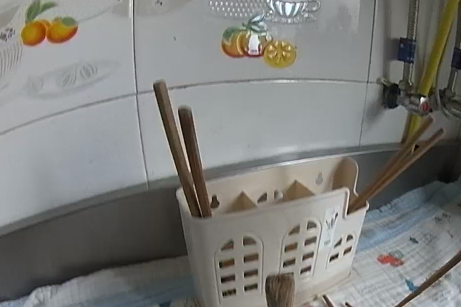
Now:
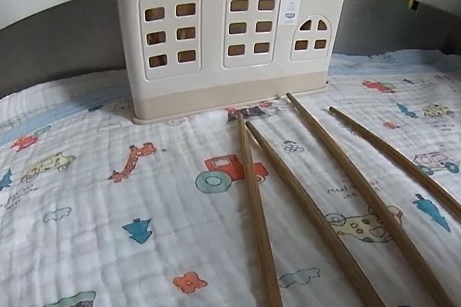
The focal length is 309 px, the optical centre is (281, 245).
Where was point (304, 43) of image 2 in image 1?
[336, 255]
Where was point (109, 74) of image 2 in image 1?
[167, 263]
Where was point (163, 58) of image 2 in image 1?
[233, 291]
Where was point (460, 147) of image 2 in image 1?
out of view
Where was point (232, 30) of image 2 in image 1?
[285, 265]
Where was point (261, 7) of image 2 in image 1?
[306, 243]
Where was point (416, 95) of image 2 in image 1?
[420, 259]
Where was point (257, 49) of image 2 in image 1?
[302, 272]
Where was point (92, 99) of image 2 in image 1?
[158, 291]
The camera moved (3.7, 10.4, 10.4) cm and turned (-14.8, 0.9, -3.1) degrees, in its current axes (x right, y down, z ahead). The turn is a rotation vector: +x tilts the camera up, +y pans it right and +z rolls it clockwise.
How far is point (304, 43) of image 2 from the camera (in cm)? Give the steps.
Same point in image 1: (336, 255)
Lens distortion: too large to triangulate
Estimated depth ≈ 22.7 cm
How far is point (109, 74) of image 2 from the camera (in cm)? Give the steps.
Same point in image 1: (167, 263)
Lens distortion: too large to triangulate
Estimated depth ≈ 25.6 cm
